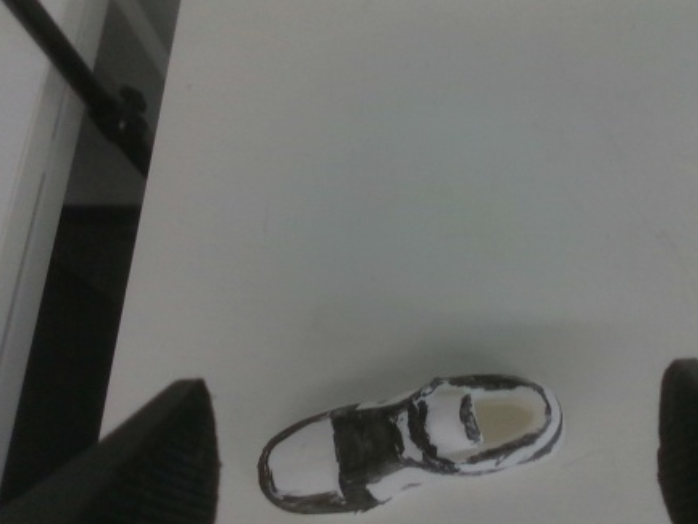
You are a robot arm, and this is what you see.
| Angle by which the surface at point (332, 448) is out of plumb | 72 degrees |
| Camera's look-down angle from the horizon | 66 degrees |
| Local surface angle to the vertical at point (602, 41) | 90 degrees |
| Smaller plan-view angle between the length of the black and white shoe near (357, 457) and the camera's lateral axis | 10 degrees |
